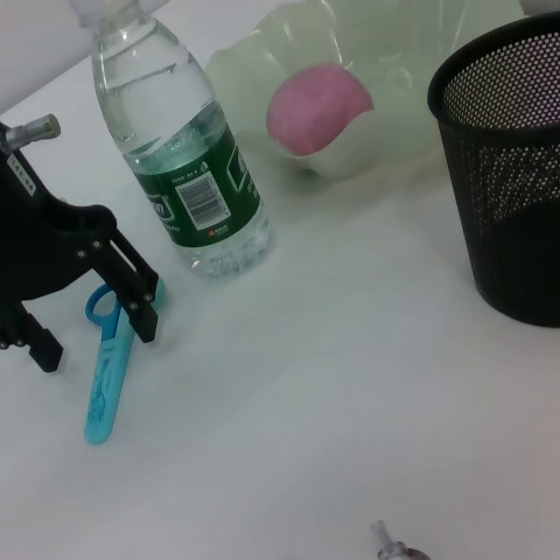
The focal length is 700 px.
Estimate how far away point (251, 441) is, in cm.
32.3
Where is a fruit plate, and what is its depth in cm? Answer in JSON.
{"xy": [392, 43], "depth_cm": 51.9}
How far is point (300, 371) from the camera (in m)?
0.342
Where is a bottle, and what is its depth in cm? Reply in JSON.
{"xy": [169, 131], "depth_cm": 35.8}
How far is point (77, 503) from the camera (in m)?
0.338
